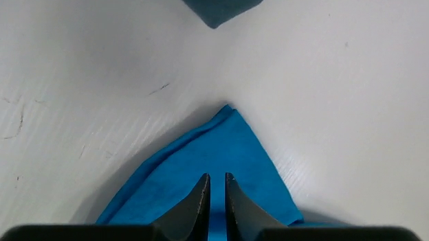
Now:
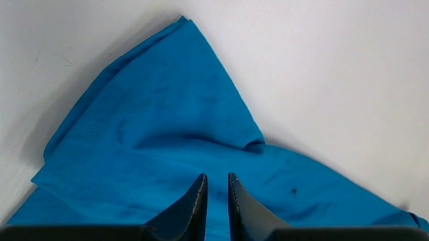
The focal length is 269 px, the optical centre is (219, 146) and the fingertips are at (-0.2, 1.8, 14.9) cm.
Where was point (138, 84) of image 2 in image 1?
[175, 177]
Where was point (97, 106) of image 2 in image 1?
[134, 202]
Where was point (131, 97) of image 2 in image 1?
[168, 189]
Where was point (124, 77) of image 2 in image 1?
[161, 172]
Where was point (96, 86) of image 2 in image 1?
[134, 182]
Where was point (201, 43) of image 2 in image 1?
[245, 132]
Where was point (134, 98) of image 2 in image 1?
[170, 190]
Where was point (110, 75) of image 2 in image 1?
[148, 171]
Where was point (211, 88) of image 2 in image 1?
[252, 175]
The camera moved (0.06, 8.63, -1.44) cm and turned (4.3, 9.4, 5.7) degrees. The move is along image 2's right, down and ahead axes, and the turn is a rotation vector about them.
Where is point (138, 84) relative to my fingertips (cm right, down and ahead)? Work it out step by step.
In image 1: (175, 177)
Lens distortion: small
Without the rotation = (175, 177) rotated by (-4.3, -9.4, -5.7) degrees = (132, 206)
Parallax in y = 206 − 84 = 122 px
Pixels from centre = 206 − 146 = 60 px
Depth = (focal length × move down − pixels from centre × move ahead) ÷ parallax = (269 × 8.63 − 60 × (-1.44)) ÷ 122 = (2321.47 − (-86.4)) ÷ 122 = 2407.87 ÷ 122 = 19.7 cm
Right of the camera = (x − centre x) × depth ÷ focal length = (138 − 219) × 19.7 ÷ 269 = -5.9 cm
Down from the camera = (y − centre y) × depth ÷ focal length = (84 − 146) × 19.7 ÷ 269 = -4.5 cm
Offset = (right, down, depth) − fingertips = (-5.9, -4.5, 19.7) − (-0.2, 1.8, 14.9) = (-5.7, -6.3, 4.8) cm
Between the fingers? no
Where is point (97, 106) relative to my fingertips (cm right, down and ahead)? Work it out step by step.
In image 1: (134, 202)
Lens distortion: small
Without the rotation = (134, 202) rotated by (-4.3, -9.4, -5.7) degrees = (88, 239)
Parallax in y = 239 − 106 = 133 px
Pixels from centre = 239 − 146 = 93 px
Depth = (focal length × move down − pixels from centre × move ahead) ÷ parallax = (269 × 8.63 − 93 × (-1.44)) ÷ 133 = (2321.47 − (-133.92)) ÷ 133 = 2455.39 ÷ 133 = 18.5 cm
Right of the camera = (x − centre x) × depth ÷ focal length = (97 − 219) × 18.5 ÷ 269 = -8.4 cm
Down from the camera = (y − centre y) × depth ÷ focal length = (106 − 146) × 18.5 ÷ 269 = -2.8 cm
Offset = (right, down, depth) − fingertips = (-8.4, -2.8, 18.5) − (-0.2, 1.8, 14.9) = (-8.2, -4.6, 3.6) cm
Between the fingers? no
